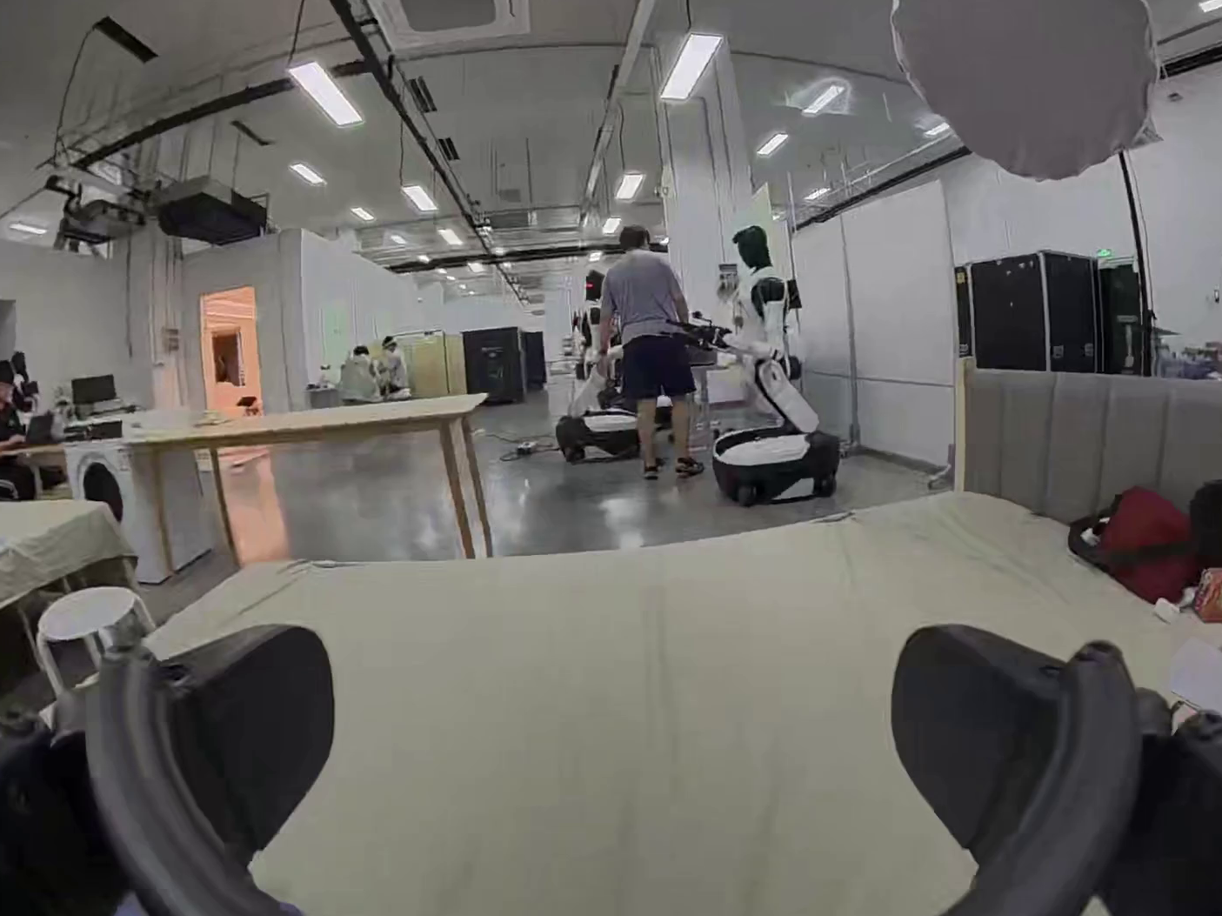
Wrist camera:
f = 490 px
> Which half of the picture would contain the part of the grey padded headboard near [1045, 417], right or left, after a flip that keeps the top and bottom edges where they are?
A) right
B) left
B
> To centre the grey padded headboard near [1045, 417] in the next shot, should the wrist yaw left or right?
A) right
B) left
A
